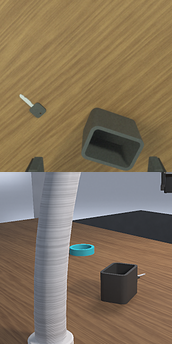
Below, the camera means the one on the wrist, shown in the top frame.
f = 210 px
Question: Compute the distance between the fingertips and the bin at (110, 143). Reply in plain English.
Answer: The fingertips are 0.304 metres from the bin at (110, 143).

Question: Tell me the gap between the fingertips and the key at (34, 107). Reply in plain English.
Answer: The key at (34, 107) is 0.301 metres away.

